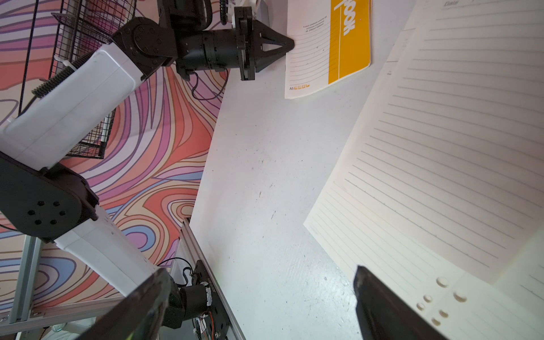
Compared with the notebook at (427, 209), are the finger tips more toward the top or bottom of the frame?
bottom

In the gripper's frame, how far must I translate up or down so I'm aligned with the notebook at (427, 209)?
2.4 cm down

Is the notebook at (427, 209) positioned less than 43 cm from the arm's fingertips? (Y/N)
Y

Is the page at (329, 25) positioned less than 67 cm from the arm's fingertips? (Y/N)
Y

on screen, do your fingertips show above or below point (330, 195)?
below

